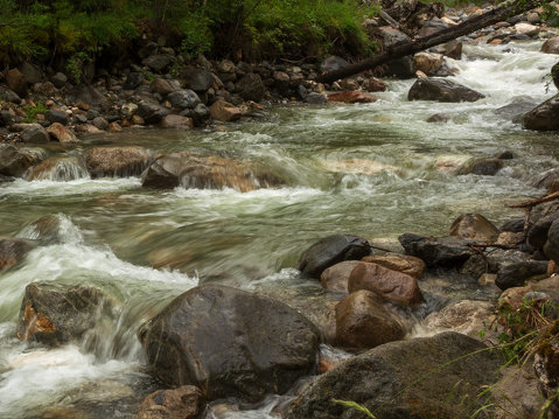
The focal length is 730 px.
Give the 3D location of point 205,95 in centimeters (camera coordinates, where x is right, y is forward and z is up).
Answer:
(-179, 1731, 276)

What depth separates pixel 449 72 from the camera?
2237 centimetres

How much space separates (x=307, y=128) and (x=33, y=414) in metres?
11.0

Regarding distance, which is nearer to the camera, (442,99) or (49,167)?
(49,167)

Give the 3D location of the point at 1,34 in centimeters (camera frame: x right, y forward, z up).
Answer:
(-592, 1455, 373)

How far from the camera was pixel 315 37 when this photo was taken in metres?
21.8

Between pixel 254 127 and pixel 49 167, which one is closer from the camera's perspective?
pixel 49 167

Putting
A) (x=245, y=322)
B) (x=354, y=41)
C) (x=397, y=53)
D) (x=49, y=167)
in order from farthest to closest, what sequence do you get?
(x=354, y=41) > (x=397, y=53) > (x=49, y=167) > (x=245, y=322)

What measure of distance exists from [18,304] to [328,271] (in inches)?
117

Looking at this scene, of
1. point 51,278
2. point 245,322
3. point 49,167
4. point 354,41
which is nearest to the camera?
point 245,322

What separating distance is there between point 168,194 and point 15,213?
2.29 metres

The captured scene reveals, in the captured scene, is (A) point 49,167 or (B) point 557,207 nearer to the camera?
(B) point 557,207

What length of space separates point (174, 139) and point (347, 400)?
10.7 metres

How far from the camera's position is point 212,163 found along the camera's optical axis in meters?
11.3

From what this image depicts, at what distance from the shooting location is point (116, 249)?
8.35 meters

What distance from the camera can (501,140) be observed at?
1356 centimetres

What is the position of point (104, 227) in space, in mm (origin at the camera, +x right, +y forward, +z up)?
(-2226, 9039, -224)

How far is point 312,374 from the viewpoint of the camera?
5.52 metres

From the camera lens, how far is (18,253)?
7725 millimetres

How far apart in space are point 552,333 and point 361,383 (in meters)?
1.33

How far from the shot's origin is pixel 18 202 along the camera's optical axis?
395 inches

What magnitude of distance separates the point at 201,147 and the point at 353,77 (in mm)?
9274

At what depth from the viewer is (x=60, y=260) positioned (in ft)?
25.3
